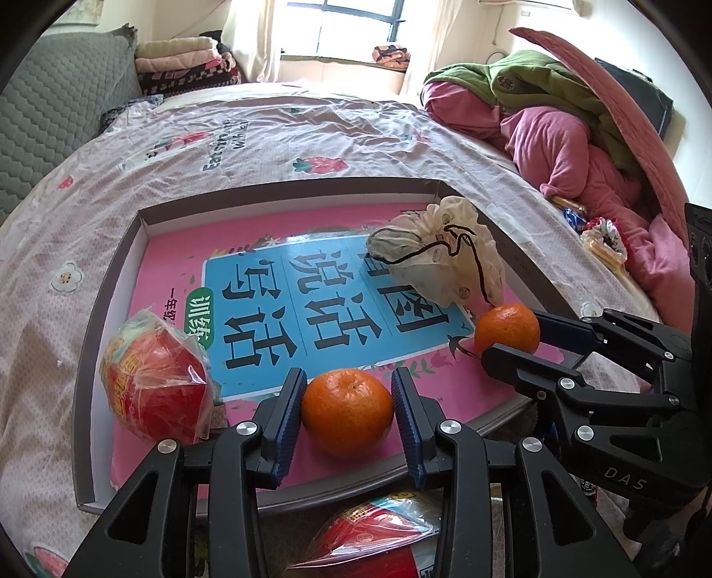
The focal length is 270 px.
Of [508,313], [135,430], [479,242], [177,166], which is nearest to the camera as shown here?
[135,430]

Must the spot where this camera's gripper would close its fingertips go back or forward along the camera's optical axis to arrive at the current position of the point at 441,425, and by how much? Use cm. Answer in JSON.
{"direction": "back", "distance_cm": 5.2}

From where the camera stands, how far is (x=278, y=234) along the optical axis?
210 millimetres

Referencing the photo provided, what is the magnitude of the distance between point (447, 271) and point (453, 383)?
2.80 inches

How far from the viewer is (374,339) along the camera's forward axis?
0.156m

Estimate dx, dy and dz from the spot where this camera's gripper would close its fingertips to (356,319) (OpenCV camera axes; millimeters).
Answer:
(3, -26, 33)

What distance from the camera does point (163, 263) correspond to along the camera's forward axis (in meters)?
0.175

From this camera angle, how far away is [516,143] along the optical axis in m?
0.508

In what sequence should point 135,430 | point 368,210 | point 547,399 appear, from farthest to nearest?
point 368,210, point 547,399, point 135,430

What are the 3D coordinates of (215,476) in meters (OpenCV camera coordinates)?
(-0.036, 0.046, 0.056)

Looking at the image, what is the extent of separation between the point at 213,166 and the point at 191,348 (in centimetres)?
30.8

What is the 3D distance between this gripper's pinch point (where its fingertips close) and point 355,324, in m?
0.038

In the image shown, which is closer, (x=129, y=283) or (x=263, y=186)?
(x=129, y=283)

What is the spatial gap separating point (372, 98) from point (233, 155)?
816 mm

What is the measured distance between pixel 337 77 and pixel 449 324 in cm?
287.0

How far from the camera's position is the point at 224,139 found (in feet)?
1.140

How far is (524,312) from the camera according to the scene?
13.1 centimetres

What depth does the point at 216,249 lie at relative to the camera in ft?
0.631

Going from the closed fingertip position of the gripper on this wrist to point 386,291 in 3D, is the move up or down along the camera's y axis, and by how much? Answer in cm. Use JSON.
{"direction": "up", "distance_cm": 4.4}

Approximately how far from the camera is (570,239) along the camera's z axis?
29.1cm

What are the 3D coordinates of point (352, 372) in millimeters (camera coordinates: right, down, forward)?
(0, 26, 106)

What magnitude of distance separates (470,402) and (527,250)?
0.215 metres

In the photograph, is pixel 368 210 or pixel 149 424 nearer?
pixel 149 424

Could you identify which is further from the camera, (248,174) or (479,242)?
(248,174)

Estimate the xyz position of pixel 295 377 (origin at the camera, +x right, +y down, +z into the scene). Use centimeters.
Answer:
(-2.3, 3.0, 10.8)

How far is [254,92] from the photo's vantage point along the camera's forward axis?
81.8 centimetres

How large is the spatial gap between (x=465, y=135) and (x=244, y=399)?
2.858 feet
